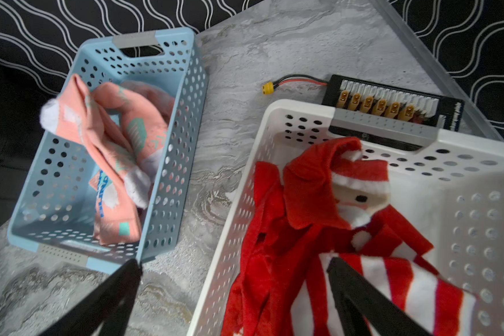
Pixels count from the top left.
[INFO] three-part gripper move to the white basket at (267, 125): 0.032 m right / 0.027 m up / 0.139 m forward
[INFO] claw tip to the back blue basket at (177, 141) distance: 0.193 m
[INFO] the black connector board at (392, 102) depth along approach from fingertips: 0.178 m
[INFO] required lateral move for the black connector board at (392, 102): right
